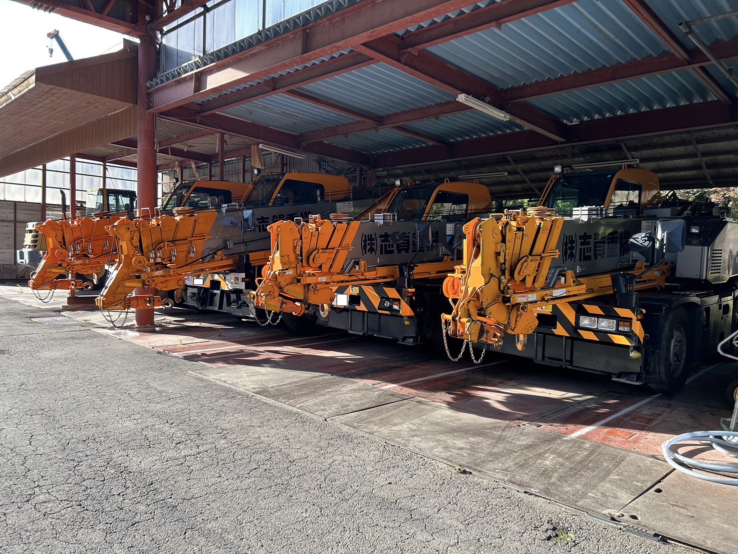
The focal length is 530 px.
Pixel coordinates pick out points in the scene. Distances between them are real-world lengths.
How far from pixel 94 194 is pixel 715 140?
18788 millimetres

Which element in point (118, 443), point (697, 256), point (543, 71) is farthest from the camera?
point (543, 71)

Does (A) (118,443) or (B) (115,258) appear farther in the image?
(B) (115,258)

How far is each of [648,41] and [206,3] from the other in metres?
8.06

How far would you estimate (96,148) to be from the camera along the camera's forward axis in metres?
16.1

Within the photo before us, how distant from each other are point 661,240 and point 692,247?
7.79ft

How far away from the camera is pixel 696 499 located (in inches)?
144

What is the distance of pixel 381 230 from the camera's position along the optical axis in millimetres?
8680

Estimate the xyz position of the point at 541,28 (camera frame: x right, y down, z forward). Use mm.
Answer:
(2522, -3640, 7773)

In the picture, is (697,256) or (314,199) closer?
(697,256)

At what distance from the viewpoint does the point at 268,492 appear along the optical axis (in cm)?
367

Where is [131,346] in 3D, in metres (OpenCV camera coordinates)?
(-3.98, 1.16, 8.90)

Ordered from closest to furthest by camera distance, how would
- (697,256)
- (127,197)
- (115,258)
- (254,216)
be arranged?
(697,256)
(254,216)
(115,258)
(127,197)

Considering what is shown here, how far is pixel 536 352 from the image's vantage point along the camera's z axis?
21.7 ft

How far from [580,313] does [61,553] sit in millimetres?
5396

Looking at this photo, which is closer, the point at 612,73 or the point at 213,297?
the point at 612,73

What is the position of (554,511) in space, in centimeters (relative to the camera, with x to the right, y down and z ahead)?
(121, 153, 347)

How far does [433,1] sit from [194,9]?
6.42 metres

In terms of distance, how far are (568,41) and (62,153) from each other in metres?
16.1

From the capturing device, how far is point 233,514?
336 cm

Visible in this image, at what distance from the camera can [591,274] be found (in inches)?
272

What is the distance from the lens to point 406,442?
466cm

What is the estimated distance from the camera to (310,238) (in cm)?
775
